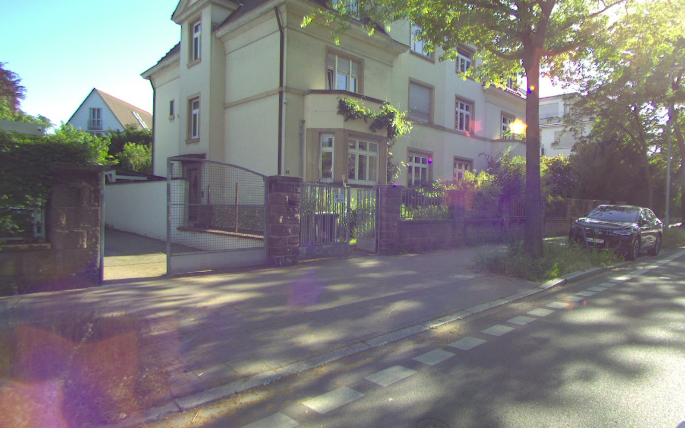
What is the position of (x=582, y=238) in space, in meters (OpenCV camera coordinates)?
(6.84, 0.67, 12.01)

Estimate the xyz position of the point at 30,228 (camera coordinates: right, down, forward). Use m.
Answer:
(-4.46, 0.20, 6.26)

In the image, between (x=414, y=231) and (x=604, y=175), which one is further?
(x=604, y=175)

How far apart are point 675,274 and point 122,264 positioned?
12.1 meters

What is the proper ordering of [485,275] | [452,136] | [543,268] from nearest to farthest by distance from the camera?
[485,275] < [543,268] < [452,136]

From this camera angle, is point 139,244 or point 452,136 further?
point 452,136

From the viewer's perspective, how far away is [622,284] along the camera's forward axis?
335 inches

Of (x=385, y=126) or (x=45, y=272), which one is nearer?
(x=45, y=272)

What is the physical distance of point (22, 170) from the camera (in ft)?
19.3

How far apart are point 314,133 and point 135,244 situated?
22.3 feet

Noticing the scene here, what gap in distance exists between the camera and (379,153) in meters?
16.8

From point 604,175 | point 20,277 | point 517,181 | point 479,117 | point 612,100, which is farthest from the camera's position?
point 604,175

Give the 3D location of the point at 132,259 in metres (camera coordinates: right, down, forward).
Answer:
(-4.38, 0.92, 9.10)

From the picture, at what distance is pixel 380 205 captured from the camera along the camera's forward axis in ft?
37.1

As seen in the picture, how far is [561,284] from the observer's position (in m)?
8.36

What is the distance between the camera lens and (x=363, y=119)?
15.8 m

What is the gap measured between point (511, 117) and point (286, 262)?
22.9 metres

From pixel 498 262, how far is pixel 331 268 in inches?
147

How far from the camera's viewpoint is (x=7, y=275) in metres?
5.85

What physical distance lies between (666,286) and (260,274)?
7.73 meters

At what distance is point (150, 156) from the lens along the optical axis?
78.8ft

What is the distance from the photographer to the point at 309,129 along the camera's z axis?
1531cm

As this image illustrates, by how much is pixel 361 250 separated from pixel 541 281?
15.4ft
